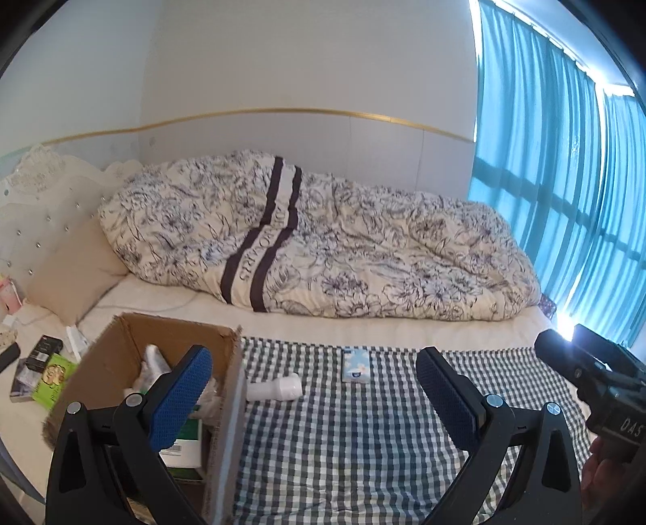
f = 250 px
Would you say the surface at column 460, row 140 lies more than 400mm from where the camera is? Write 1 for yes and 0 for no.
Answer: 1
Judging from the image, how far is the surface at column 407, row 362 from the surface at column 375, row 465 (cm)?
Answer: approx 24.6cm
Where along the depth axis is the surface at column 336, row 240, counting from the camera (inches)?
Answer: The depth is 32.7in.
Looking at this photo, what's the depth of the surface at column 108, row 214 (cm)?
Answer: Depth: 62.3cm.
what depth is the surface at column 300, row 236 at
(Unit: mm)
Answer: 824mm from the camera.
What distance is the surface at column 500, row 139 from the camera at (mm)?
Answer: Approximately 1007mm.
